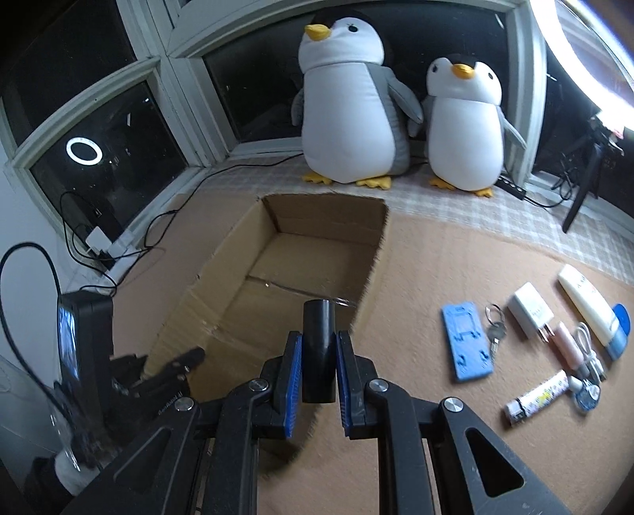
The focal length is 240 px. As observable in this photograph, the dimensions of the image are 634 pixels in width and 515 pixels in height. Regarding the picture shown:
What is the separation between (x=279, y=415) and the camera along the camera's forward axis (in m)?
0.065

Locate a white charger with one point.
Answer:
[531,309]

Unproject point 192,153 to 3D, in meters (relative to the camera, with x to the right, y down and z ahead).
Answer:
(-0.347, -0.336, 0.548)

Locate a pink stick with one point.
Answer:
[567, 345]

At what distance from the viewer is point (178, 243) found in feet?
1.309

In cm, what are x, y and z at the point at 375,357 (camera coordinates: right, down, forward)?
(5.2, 7.5, 21.1)

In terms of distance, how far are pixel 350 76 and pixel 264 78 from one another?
0.282m

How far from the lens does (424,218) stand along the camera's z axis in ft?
0.985

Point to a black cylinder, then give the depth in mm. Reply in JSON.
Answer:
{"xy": [318, 337], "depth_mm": 113}

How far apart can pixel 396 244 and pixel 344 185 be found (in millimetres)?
158

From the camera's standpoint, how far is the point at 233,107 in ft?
1.650

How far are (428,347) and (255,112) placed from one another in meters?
0.612

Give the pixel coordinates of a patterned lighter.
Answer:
(535, 400)

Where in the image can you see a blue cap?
(617,344)

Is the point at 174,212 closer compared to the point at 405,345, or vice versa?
the point at 405,345

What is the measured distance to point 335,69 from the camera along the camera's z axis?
24.4 cm

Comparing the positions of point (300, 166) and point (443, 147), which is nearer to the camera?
point (443, 147)

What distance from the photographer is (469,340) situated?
190 millimetres

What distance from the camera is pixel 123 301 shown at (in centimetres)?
34.3

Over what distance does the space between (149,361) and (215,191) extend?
0.408m

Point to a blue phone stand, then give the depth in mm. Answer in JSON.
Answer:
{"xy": [468, 343], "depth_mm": 189}

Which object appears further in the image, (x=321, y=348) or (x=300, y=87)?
(x=300, y=87)

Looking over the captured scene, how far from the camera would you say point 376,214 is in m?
0.250
